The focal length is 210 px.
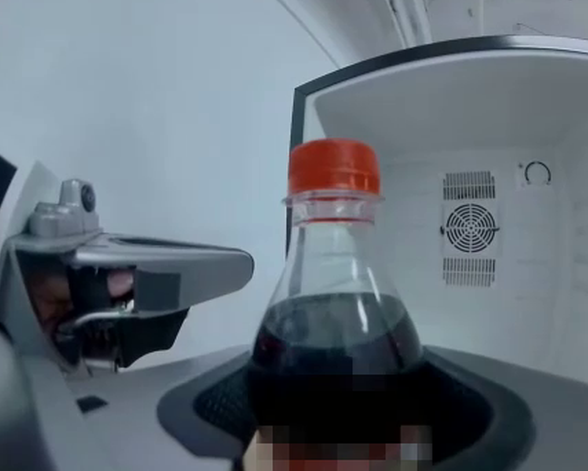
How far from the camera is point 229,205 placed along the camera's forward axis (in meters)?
0.64

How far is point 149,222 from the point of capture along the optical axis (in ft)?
1.54

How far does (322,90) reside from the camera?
217 mm

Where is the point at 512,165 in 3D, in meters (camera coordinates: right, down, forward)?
(0.345, -0.120, 0.214)

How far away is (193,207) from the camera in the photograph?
1.824 feet

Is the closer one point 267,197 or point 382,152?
point 382,152

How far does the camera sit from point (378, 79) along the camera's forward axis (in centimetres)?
17.6

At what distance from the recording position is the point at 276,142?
0.78 metres

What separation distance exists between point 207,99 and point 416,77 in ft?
2.00

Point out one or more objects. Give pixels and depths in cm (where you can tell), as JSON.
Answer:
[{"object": "drink bottle", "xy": [335, 307]}, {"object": "fan grille", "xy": [467, 225], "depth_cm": 26.5}]

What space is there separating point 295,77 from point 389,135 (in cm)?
81.4

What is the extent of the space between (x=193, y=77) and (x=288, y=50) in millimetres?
544

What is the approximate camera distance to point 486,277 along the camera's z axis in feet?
0.80

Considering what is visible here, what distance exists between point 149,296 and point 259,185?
2.191 feet

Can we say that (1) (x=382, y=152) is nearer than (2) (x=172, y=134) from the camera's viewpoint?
Yes

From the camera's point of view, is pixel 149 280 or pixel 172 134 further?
pixel 172 134

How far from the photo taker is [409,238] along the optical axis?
1.093ft

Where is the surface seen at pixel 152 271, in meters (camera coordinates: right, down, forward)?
(-0.071, 0.017, 0.095)
